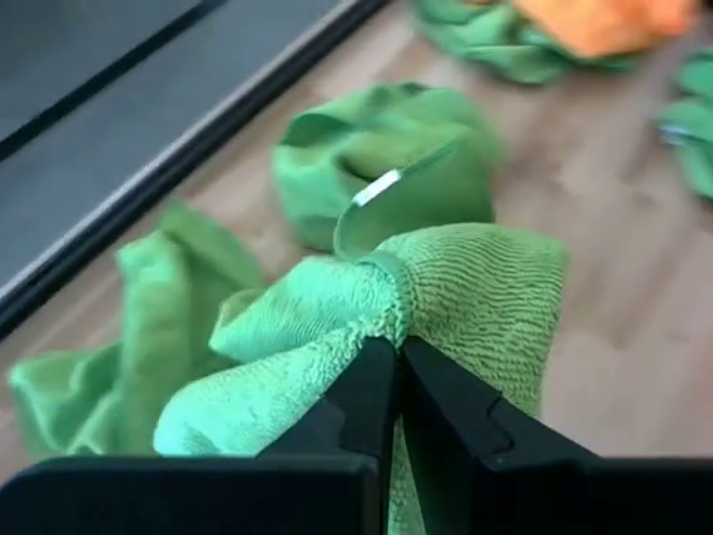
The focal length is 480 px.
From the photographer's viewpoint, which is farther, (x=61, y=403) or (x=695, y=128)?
(x=695, y=128)

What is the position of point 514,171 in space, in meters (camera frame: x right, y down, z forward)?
(0.154, -0.093, 0.471)

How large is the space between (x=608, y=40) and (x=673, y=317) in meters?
0.280

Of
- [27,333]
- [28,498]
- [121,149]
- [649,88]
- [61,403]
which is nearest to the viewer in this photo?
[28,498]

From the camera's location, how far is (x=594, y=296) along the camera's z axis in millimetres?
422

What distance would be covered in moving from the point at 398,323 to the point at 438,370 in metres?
0.025

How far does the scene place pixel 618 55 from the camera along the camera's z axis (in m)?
0.508

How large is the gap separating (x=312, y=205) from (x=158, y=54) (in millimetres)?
1571

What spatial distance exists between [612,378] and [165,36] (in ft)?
5.946

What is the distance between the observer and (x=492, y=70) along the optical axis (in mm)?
521

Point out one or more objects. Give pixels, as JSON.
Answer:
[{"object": "lime green towel", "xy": [468, 299]}]

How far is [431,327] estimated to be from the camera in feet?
0.375

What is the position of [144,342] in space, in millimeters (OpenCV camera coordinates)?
(-155, 55, 351)

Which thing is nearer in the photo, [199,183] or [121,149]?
[199,183]

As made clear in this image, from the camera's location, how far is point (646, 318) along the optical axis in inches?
16.33

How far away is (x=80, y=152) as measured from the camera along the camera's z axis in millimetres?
1496

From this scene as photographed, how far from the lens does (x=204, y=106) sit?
1.569 metres

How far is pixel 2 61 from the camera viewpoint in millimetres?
1640
